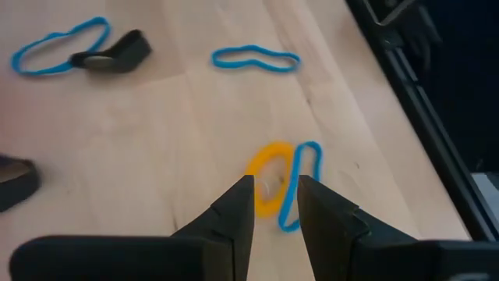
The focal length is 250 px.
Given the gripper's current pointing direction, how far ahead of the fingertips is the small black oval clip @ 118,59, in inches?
4.1
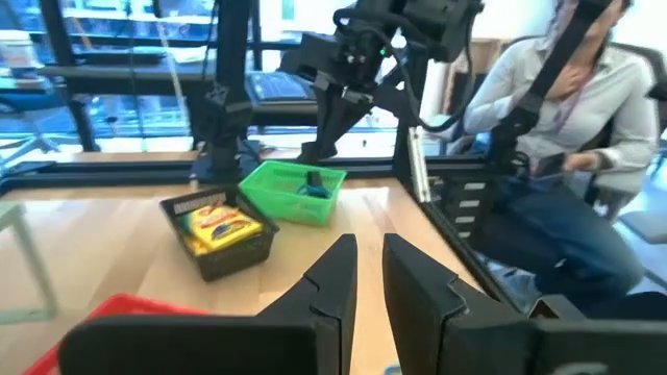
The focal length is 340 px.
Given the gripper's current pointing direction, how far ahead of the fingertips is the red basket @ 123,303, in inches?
6.4
